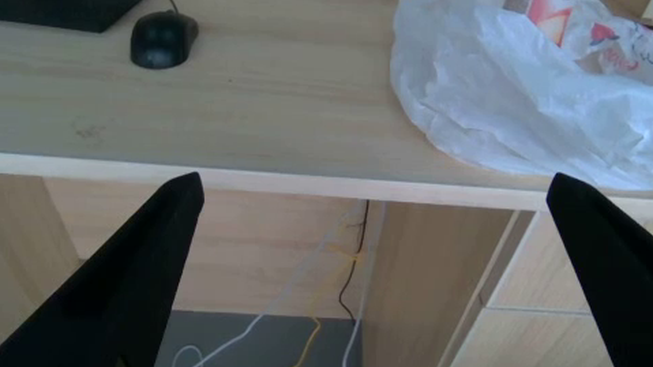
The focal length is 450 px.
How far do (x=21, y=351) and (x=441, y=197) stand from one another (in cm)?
27.6

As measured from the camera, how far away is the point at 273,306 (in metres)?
1.230

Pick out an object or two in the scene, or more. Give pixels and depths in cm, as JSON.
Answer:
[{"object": "shopping bag", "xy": [551, 87], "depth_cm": 26.9}]

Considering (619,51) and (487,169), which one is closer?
(487,169)

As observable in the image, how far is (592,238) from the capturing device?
0.106 meters

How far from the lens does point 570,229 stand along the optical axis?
4.62 inches

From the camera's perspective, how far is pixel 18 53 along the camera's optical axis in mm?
424

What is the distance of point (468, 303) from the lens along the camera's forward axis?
450 millimetres

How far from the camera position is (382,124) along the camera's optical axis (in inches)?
14.46

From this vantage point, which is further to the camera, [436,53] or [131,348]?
[436,53]

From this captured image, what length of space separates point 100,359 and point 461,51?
0.318 meters

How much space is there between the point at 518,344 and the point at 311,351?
0.820 meters

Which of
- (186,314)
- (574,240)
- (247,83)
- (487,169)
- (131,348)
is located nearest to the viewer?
(131,348)

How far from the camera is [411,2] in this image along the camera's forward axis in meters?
0.453

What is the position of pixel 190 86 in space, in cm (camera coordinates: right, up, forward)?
(-11.6, 8.2, 39.6)

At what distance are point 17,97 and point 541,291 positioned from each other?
46.7 cm

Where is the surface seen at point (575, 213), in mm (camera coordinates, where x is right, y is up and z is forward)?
(65, -8, 114)

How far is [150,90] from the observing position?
38.8 cm
